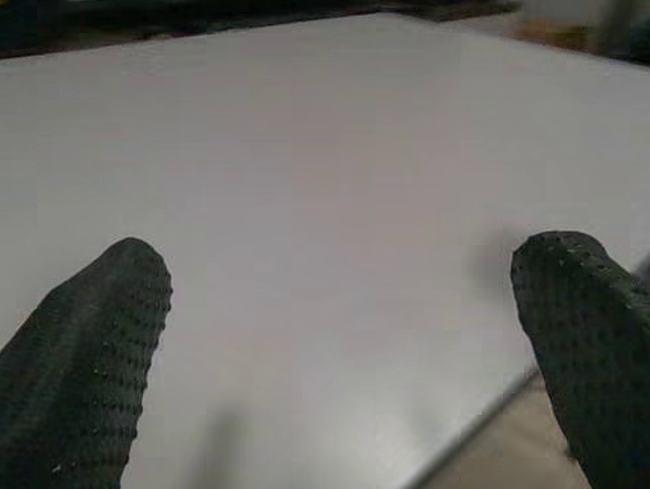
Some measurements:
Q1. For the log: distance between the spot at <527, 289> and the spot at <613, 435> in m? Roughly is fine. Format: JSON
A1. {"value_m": 0.03}

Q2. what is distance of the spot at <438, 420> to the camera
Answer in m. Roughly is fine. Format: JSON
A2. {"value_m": 0.24}

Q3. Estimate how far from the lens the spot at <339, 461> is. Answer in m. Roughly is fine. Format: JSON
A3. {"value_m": 0.22}

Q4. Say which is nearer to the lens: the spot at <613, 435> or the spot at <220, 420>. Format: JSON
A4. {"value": "spot at <613, 435>"}

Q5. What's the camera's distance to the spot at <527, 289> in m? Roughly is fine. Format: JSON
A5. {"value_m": 0.10}

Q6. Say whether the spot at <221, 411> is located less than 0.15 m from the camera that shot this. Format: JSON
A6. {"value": false}

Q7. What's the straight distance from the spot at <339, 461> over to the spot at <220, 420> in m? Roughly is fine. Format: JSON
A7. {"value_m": 0.05}

